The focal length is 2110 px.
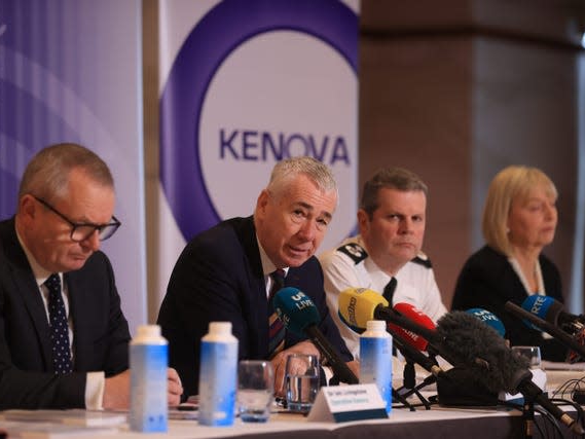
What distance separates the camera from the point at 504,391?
5676 millimetres

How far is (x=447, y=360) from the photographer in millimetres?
5466

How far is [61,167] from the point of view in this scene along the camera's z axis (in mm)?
5325

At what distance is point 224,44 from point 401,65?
6441mm

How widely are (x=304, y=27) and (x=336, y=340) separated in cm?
394

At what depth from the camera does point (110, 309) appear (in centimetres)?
617

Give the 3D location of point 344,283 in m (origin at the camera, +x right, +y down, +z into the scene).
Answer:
(0.20, 0.25, 8.22)

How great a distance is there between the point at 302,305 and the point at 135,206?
14.1 feet

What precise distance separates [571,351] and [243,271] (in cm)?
103

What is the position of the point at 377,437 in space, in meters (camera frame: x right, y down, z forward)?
(0.20, 0.51, 4.94)

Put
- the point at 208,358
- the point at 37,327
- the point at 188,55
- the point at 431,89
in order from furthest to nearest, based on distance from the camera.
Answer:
1. the point at 431,89
2. the point at 188,55
3. the point at 37,327
4. the point at 208,358

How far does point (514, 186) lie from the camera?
10.2 m

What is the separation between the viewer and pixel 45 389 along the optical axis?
506 centimetres

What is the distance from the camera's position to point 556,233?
17099 mm

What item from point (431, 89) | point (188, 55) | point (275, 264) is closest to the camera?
point (275, 264)

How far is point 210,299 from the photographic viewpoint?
6380 mm

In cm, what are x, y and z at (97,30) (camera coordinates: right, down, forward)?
(-87, -84, 940)

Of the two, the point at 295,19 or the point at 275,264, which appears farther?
the point at 295,19

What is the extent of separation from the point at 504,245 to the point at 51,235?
16.2ft

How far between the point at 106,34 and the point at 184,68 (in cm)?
60

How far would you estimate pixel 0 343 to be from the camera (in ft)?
17.3

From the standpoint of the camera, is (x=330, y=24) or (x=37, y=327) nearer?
(x=37, y=327)

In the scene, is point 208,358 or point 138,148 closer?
point 208,358
